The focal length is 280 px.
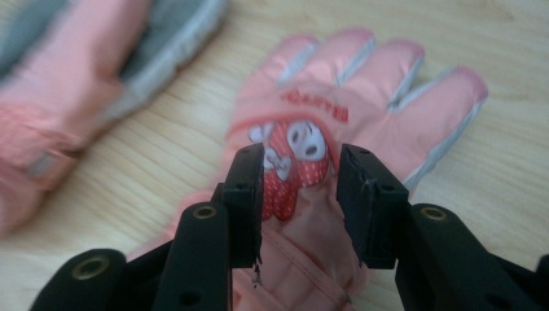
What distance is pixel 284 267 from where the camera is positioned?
0.330ft

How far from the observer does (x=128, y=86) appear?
156mm

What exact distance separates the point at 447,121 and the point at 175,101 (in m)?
0.151

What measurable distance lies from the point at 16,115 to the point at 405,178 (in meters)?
0.180

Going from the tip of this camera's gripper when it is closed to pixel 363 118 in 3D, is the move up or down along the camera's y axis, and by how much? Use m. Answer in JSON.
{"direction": "up", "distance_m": 0.024}

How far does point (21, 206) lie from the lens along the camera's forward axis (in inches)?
5.56

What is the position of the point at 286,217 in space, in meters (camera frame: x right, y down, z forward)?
(0.005, 0.025, 0.112)

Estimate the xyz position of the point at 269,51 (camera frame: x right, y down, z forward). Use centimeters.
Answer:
(-0.3, -7.0, 18.9)

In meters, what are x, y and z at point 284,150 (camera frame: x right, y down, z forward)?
(0.004, -0.002, 0.124)

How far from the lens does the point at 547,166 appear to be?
0.157 m

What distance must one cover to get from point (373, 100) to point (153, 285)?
0.404 feet

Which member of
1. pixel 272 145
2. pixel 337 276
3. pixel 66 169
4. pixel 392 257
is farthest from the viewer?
pixel 66 169

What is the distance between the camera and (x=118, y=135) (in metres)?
0.169

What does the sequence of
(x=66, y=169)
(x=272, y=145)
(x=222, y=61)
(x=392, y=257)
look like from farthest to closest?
(x=222, y=61), (x=66, y=169), (x=272, y=145), (x=392, y=257)

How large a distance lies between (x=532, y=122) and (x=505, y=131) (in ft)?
0.060

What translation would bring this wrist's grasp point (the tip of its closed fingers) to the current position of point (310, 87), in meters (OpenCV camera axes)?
(0.010, -0.042, 0.034)

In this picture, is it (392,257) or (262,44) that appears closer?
(392,257)

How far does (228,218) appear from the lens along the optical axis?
0.219 ft

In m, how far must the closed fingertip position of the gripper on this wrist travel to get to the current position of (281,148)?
0.017

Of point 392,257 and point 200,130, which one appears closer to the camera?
point 392,257

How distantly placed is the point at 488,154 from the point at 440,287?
0.147 metres

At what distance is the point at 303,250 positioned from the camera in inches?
4.17

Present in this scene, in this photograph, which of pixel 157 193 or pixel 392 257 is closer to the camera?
pixel 392 257

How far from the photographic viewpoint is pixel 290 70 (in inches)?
6.41

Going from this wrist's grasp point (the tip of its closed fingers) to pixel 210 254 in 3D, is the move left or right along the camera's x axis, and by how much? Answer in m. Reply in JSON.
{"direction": "left", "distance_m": 0.021}

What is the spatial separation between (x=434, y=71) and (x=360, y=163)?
136 millimetres

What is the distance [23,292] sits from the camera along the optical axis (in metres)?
0.139
